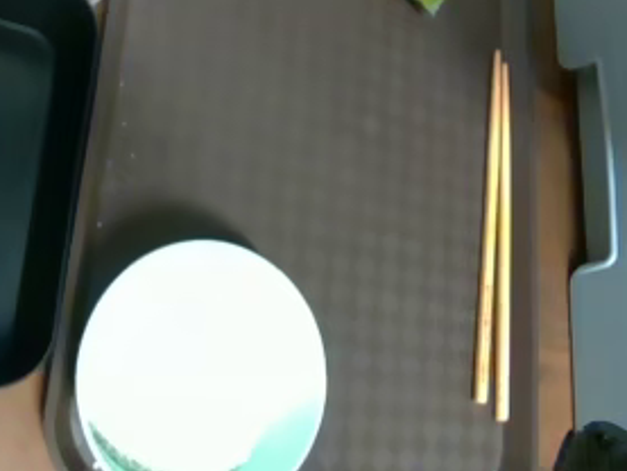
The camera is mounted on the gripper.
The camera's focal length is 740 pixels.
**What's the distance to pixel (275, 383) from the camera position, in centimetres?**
roughly 35.9cm

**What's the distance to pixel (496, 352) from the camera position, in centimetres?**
roughly 47.9cm

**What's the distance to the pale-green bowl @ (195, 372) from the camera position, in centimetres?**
roughly 35.4cm

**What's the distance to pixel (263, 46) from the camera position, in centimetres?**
roughly 42.1cm

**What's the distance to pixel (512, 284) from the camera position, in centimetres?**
roughly 49.5cm

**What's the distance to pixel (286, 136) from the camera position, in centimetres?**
roughly 42.0cm

